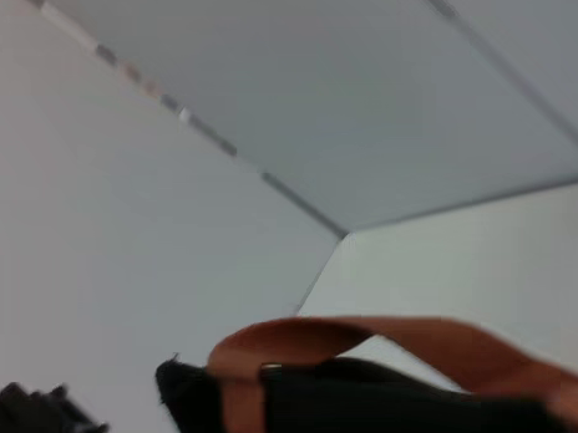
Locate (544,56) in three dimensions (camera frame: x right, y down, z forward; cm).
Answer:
(16.5, -10.4, 48.3)

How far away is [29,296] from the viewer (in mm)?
771

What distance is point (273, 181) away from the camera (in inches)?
34.19

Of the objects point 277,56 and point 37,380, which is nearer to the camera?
point 277,56

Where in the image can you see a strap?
(421,341)

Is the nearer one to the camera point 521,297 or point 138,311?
point 521,297

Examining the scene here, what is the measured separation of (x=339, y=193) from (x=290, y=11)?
0.268 metres

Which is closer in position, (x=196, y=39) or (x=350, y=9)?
(x=350, y=9)

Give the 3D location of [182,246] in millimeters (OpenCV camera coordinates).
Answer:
(-117, 34, 838)

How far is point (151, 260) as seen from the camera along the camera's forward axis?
82.3cm

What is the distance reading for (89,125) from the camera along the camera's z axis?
0.807 m

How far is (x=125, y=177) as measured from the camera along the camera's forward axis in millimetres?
818

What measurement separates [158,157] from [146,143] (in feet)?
0.064

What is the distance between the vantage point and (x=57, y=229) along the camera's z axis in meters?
0.787

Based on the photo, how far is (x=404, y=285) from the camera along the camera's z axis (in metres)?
0.680

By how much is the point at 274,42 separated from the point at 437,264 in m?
0.236

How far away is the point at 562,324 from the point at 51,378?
51.5cm

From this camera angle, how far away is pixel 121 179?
0.817 metres
